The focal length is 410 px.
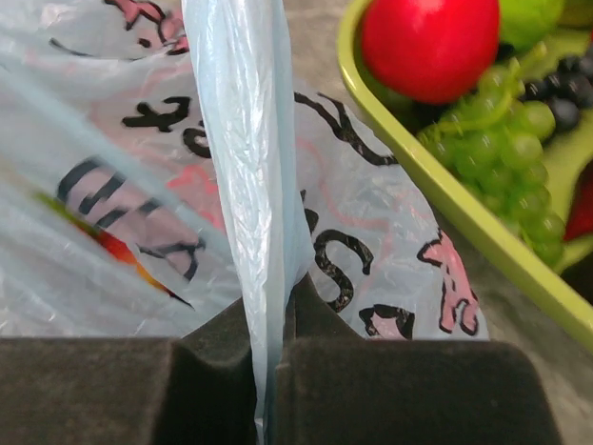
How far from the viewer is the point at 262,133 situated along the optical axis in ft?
0.273

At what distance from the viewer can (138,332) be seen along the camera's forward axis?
15.9cm

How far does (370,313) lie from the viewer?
161 mm

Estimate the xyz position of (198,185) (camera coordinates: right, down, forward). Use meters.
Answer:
(-0.039, -0.015, 0.166)

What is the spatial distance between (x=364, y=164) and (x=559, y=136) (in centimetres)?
18.3

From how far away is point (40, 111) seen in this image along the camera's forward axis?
16.3 centimetres

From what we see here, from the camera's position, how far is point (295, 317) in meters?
0.092

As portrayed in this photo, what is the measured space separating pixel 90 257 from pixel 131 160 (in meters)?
0.041

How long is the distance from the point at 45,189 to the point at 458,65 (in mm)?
203

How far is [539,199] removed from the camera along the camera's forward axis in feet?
0.789

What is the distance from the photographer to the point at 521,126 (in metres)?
0.203

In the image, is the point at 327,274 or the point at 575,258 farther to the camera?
the point at 575,258

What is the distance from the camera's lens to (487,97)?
212 mm

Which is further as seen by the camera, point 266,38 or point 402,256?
point 402,256

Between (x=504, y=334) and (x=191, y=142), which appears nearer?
(x=191, y=142)

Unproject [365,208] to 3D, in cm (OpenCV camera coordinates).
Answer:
(3.0, -0.6, 17.8)

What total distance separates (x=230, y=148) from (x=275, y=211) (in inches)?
0.64

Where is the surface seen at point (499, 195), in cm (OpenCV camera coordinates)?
(12.0, -1.6, 24.0)

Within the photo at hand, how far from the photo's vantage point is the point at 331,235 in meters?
0.171

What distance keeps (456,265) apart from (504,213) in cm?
9.3

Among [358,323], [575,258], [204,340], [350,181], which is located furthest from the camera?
[575,258]

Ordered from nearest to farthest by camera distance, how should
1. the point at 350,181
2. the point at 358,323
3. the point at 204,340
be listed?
the point at 204,340 → the point at 358,323 → the point at 350,181
